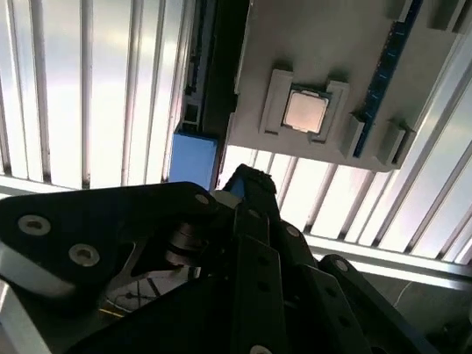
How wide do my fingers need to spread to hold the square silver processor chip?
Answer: 3.3 centimetres.
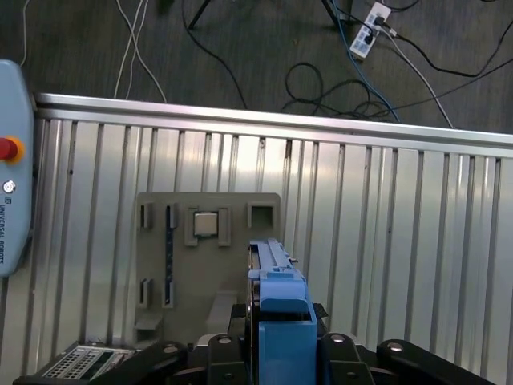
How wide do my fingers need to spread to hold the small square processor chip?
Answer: 3.3 centimetres.
